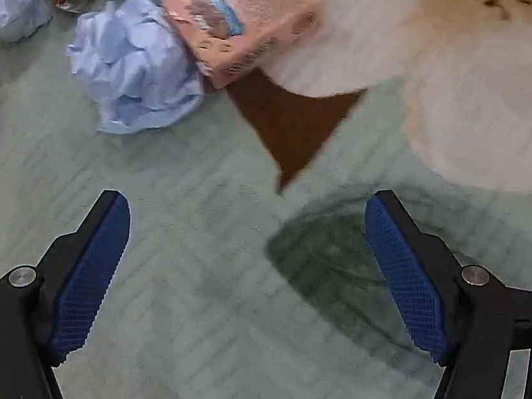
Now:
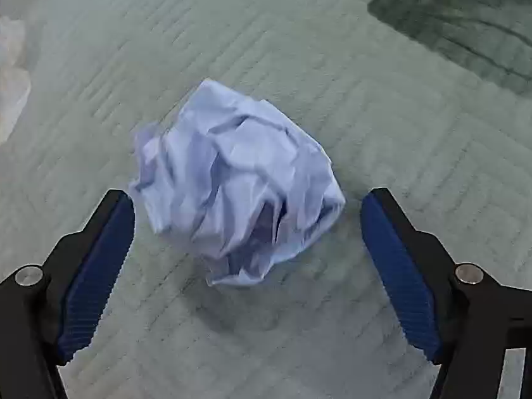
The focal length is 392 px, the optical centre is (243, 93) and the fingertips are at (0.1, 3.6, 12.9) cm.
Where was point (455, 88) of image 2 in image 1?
[336, 364]
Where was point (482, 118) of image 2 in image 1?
[356, 397]
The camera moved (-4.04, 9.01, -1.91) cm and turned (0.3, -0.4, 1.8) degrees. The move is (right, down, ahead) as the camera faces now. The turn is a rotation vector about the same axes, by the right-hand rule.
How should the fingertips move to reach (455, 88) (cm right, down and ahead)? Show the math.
Match in image 1: (336, 364)
Lens distortion: too large to triangulate
Depth by eye ≈ 12.3 cm
Right of the camera ≈ 7.4 cm
Down from the camera ≈ -0.2 cm
Offset = (right, down, depth) − fingertips = (7.4, -0.2, 12.3) − (0.1, 3.6, 12.9) = (7.3, -3.8, -0.6) cm
Between the fingers? no
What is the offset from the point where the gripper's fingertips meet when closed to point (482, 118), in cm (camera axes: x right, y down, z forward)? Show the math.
Match in image 1: (356, 397)
Lens distortion: too large to triangulate
Depth by eye ≈ 11.5 cm
Right of the camera ≈ 8.1 cm
Down from the camera ≈ 0.9 cm
Offset = (right, down, depth) − fingertips = (8.1, 0.9, 11.5) − (0.1, 3.6, 12.9) = (8.0, -2.7, -1.4) cm
Between the fingers? no
